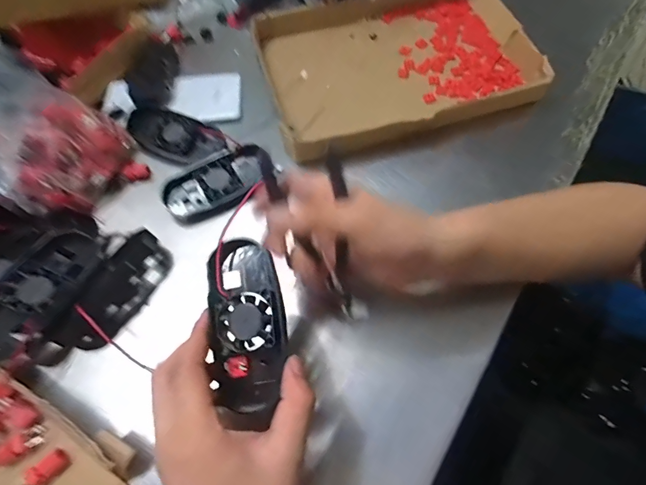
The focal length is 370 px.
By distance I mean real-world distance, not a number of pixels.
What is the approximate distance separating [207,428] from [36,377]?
194mm

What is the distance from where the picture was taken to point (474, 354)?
14.58 inches

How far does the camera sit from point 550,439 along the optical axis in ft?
1.724

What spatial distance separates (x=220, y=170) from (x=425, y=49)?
314 millimetres

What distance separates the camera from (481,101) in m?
0.401

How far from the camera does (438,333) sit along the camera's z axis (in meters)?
0.384

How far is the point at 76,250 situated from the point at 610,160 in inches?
78.23

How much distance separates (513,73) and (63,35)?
0.586 m

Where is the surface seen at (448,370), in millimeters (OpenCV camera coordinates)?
(129, 130, 374)

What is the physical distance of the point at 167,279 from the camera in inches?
15.54

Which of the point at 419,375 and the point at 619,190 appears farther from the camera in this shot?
the point at 419,375

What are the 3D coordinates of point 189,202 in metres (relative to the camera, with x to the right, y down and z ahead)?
(-0.138, -0.041, 0.401)

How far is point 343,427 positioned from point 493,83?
428 mm

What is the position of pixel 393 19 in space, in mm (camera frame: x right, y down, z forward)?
(100, -313, 521)

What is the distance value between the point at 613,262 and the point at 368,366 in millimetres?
241

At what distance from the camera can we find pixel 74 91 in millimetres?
473

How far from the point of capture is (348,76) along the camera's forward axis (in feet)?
1.628

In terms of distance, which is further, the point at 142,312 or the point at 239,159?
the point at 239,159

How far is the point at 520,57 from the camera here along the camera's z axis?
1.475 feet

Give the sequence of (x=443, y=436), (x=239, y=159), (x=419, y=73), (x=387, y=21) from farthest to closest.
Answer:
1. (x=387, y=21)
2. (x=419, y=73)
3. (x=239, y=159)
4. (x=443, y=436)

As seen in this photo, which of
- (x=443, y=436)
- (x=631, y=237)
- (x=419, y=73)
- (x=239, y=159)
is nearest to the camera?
(x=631, y=237)

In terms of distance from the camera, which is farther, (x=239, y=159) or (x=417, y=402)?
(x=239, y=159)

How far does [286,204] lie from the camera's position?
0.946 feet
